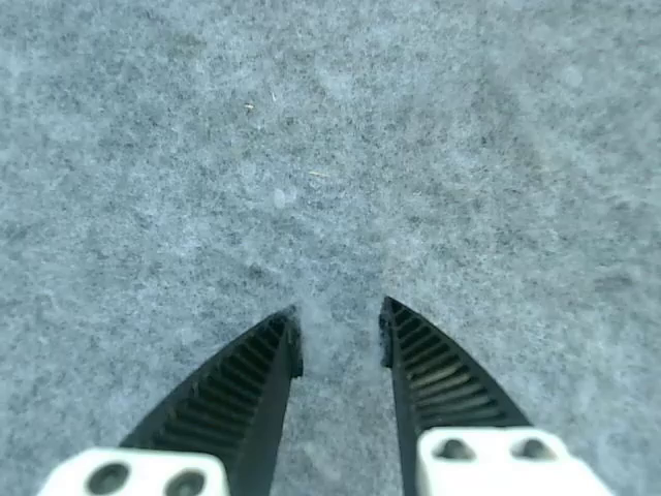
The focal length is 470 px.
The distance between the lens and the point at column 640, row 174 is 12.9 cm.
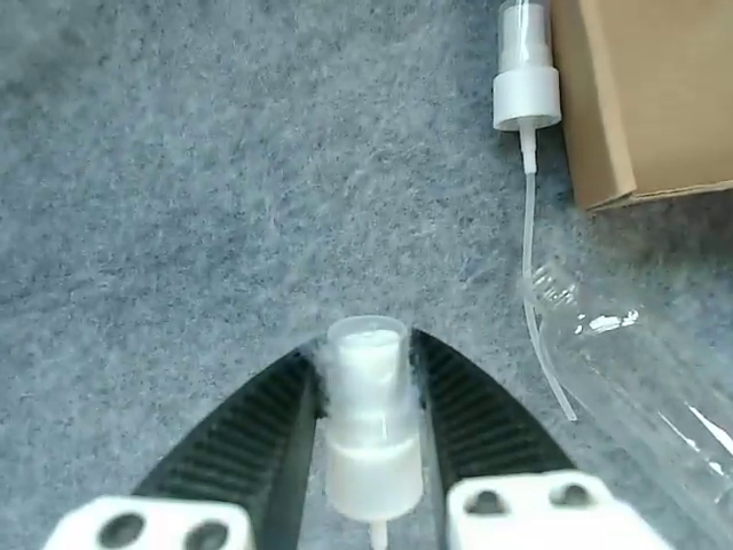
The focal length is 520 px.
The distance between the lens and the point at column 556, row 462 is 8.6 cm.
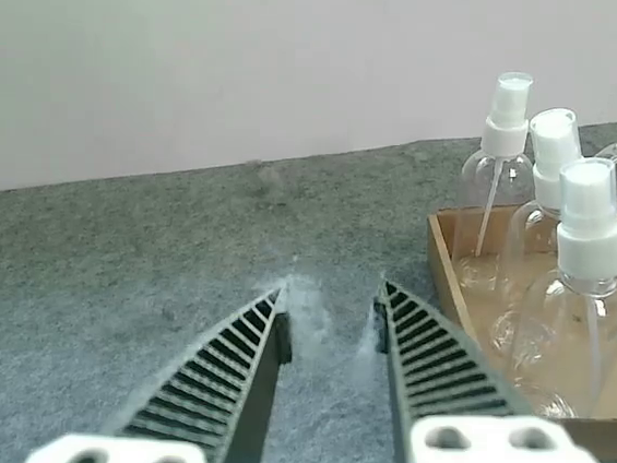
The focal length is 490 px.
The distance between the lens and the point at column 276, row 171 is 46.7 cm.
